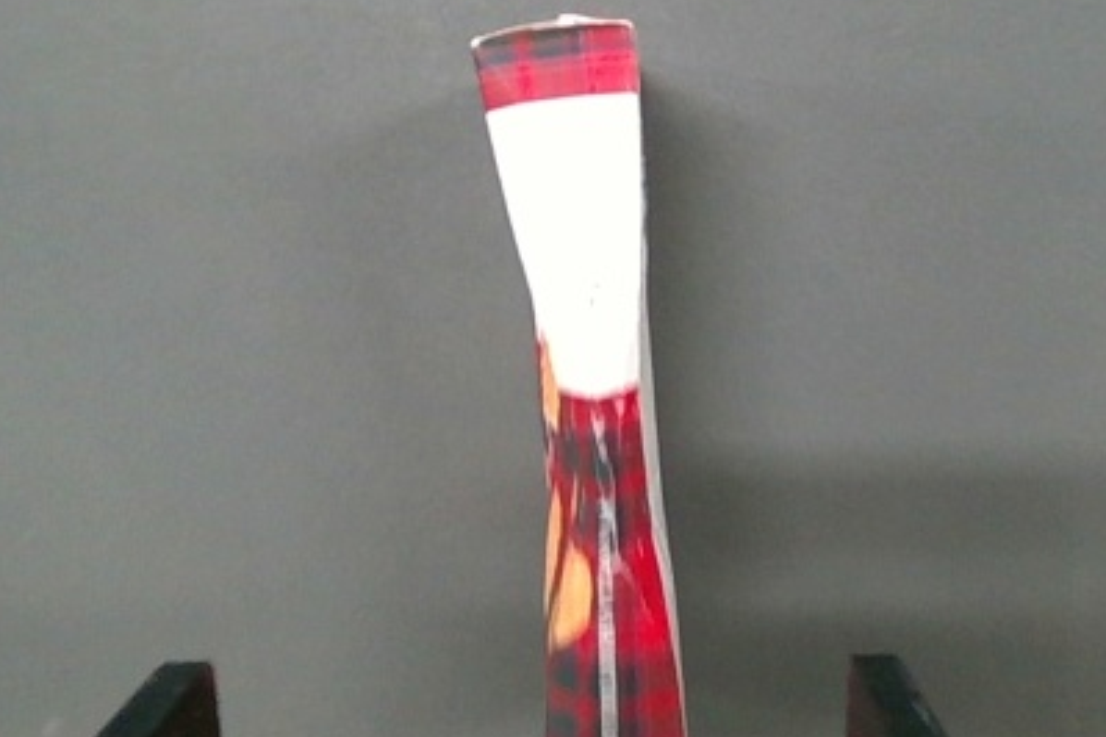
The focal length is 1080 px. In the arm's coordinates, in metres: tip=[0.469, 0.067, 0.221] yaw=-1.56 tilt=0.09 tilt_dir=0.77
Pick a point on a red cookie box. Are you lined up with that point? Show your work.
Red cookie box: pixel (586, 444)
Spot straight below the gripper: (583, 478)
Gap right in the image ≈ 0.001 m
Gap up in the image ≈ 0.009 m
Image right, in the arm's axes = (cos(yaw), sin(yaw)) = (cos(-1.56), sin(-1.56)) = (0.011, -1.000)
Image up, in the arm's axes = (-sin(yaw), cos(yaw)) = (1.000, 0.011)
Move = gap right × image right + gap up × image up = 0.001 × (0.011, -1.000) + 0.009 × (1.000, 0.011) = (0.009, -0.001) m
Target = tip + move = (0.469, 0.067) + (0.009, -0.001) = (0.478, 0.066) m
Distance to move = √(0.009² + (-0.001)²) = 0.009 m
Lined up (within 0.02 m)? 0.009 < 0.02, so yes
